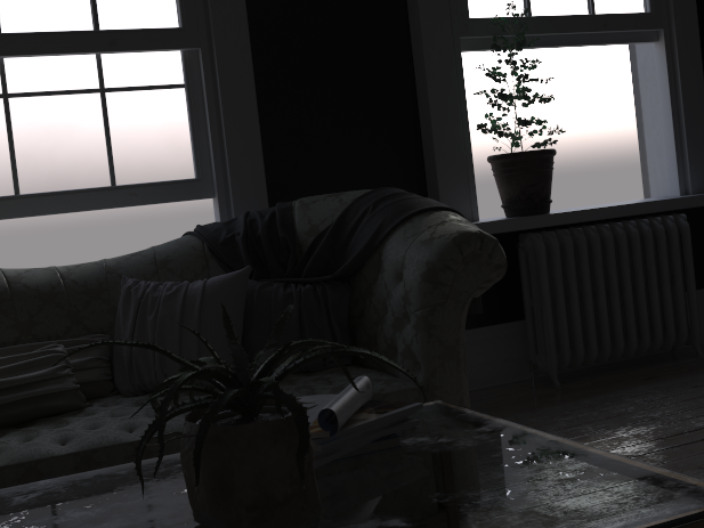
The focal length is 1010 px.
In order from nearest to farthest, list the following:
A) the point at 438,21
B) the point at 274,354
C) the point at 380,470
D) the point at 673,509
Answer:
1. the point at 673,509
2. the point at 274,354
3. the point at 380,470
4. the point at 438,21

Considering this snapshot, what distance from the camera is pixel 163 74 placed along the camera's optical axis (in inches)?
191

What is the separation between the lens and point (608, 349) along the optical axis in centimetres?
540

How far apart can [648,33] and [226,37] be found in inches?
102

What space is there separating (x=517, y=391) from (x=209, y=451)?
152 inches

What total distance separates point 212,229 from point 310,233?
1.48 ft

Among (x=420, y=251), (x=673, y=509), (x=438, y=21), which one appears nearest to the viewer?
(x=673, y=509)

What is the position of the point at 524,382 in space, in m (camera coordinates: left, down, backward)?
(-0.95, 0.65, -5.55)

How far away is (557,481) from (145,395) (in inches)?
92.8

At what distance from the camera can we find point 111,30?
15.4 feet

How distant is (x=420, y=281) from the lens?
142 inches

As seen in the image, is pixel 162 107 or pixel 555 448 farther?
pixel 162 107

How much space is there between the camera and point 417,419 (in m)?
2.39

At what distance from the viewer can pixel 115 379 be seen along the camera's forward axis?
12.9 feet

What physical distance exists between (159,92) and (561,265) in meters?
2.28

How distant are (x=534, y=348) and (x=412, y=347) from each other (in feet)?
6.40

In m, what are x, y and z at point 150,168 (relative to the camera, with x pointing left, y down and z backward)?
(0.96, -0.46, -4.83)

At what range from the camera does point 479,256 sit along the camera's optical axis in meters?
3.63

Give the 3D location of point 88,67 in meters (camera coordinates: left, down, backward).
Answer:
(1.22, -0.91, -4.72)

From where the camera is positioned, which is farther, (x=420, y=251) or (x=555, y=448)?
(x=420, y=251)

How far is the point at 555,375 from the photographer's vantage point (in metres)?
5.29

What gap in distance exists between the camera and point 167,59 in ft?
15.9
